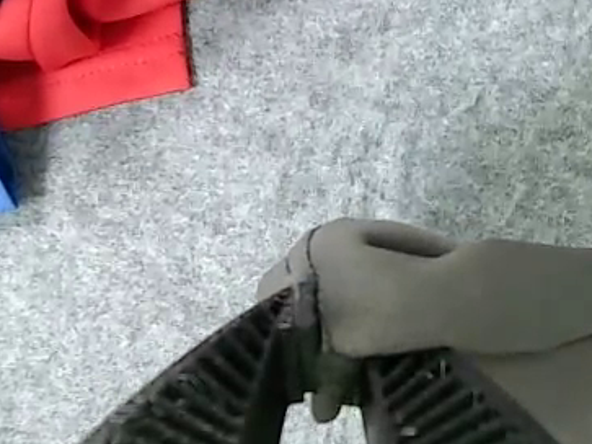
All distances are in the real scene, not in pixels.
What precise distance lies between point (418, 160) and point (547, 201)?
0.04 meters

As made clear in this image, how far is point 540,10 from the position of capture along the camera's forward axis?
21.5 cm

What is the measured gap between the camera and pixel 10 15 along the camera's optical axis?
0.20 meters

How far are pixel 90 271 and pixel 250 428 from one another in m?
0.16

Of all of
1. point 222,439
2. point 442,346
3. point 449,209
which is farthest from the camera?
point 449,209

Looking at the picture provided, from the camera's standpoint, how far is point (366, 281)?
0.437ft

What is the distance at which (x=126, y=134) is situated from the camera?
0.794 ft

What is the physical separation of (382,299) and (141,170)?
0.14m

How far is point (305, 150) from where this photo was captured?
0.23m

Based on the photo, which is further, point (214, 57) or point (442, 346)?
point (214, 57)

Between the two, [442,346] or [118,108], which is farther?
[118,108]

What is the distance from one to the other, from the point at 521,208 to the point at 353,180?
0.173 ft

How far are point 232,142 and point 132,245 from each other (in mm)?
47

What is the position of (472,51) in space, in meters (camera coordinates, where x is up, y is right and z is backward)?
(0.052, 0.053, -0.219)

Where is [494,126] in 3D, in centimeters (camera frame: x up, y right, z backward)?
(2.9, 6.1, -22.1)

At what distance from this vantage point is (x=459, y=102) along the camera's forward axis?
22.1 centimetres

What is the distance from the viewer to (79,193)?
0.25 metres

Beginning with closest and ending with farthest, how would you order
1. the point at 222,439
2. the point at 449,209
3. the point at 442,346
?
the point at 222,439
the point at 442,346
the point at 449,209

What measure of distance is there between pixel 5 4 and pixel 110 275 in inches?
3.53

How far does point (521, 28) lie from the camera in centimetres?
21.6

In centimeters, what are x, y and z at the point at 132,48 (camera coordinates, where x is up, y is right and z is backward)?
(5.4, -5.0, -23.2)

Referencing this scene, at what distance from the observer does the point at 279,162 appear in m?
0.23
